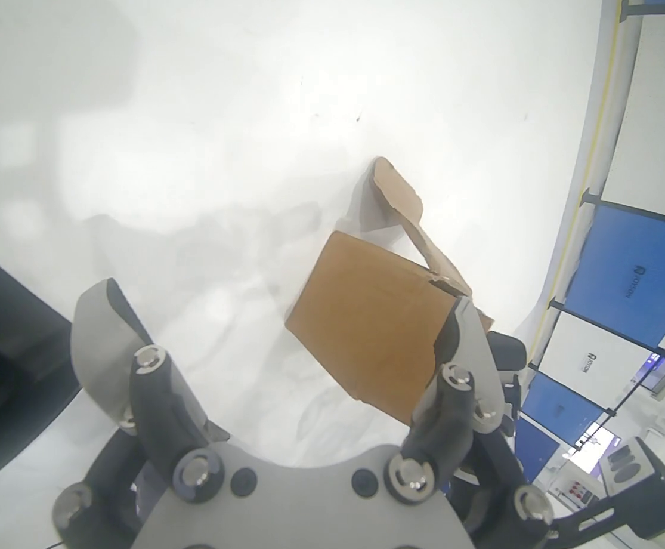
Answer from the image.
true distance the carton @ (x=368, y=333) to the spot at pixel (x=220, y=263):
0.100 meters
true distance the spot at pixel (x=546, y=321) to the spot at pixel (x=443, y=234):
4.400 meters
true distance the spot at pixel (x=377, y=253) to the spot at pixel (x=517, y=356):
0.197 meters
